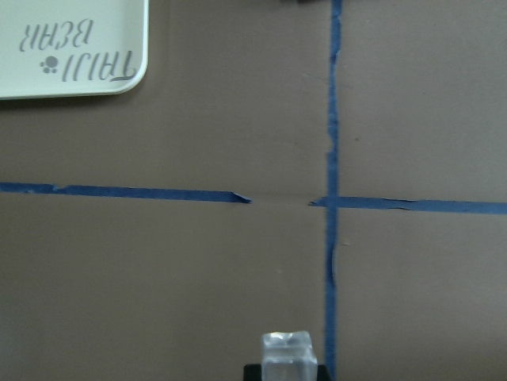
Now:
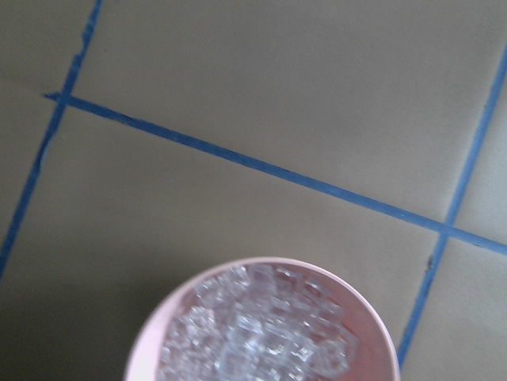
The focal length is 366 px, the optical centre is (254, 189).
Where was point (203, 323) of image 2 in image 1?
out of view
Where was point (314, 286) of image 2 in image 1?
out of view
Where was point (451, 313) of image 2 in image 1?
out of view
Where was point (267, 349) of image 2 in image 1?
out of view
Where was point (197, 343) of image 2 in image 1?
out of view
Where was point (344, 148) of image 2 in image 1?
out of view
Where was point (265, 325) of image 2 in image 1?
out of view
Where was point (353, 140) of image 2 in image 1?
out of view
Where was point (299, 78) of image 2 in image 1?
out of view
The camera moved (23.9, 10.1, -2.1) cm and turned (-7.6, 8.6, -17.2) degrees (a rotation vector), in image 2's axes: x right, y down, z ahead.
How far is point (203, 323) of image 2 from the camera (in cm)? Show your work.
Match in image 1: out of view, so can't triangulate
Depth by eye ≈ 31.2 cm
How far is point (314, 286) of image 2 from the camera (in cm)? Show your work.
Match in image 1: out of view, so can't triangulate
Depth by eye ≈ 31.7 cm
